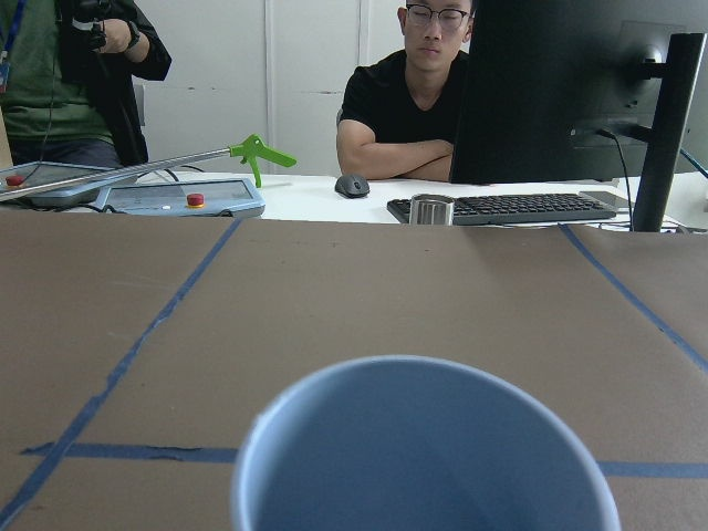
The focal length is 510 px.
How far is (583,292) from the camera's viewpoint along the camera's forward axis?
46.9 cm

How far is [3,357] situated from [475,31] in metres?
0.585

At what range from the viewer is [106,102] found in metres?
1.550

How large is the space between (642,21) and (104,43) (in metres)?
1.376

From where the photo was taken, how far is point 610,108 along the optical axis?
0.716 m

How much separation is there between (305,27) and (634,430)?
7.772 ft

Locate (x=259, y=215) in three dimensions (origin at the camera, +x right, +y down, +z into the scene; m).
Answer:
(-0.180, -0.091, 0.961)

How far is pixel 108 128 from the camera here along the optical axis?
157.2 cm

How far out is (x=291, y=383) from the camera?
1.074ft

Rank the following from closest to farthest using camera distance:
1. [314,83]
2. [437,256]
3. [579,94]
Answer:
[437,256] < [579,94] < [314,83]

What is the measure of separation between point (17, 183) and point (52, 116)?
57.9cm

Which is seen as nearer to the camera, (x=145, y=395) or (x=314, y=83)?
(x=145, y=395)

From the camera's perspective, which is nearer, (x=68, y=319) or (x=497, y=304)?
(x=68, y=319)

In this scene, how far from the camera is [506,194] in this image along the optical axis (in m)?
1.181

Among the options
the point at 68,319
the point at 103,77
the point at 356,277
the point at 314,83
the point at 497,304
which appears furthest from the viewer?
the point at 314,83

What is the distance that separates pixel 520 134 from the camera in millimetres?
691

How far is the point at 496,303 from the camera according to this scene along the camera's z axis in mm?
442

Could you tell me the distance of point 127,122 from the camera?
159.5 cm

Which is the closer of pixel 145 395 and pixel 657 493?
pixel 657 493

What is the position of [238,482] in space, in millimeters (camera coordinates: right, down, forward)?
(-36, 67, 157)

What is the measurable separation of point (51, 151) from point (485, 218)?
1.264 m

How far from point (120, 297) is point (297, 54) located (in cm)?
217.0

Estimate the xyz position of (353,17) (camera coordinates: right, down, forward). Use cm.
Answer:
(-0.9, -111.1, 230.3)
